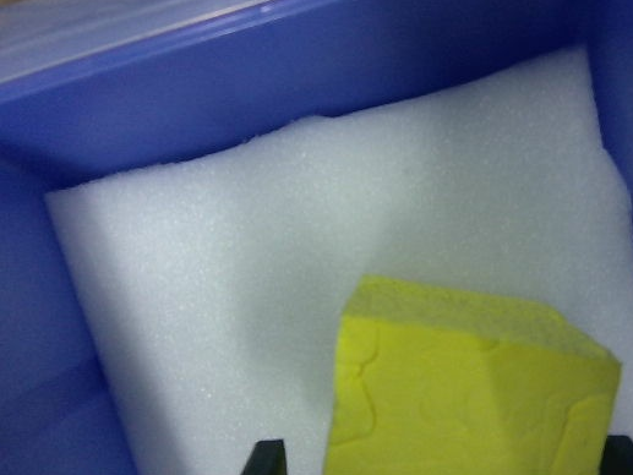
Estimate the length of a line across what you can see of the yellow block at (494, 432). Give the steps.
Actual size ~ 5.6 cm
Edges: (335, 410), (601, 448)
Size in pixels = sqrt((601 - 335)**2 + (448 - 410)**2) = 269 px
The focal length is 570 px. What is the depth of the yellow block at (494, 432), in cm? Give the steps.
Distance = focal length * actual size / size in pixels = 570 * 5.6 / 269 = 11.9 cm
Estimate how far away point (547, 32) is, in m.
0.16
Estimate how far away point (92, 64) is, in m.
0.13
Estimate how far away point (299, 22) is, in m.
0.13
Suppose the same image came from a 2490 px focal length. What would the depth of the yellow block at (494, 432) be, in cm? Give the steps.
Distance = focal length * actual size / size in pixels = 2490 * 5.6 / 269 = 51.8 cm
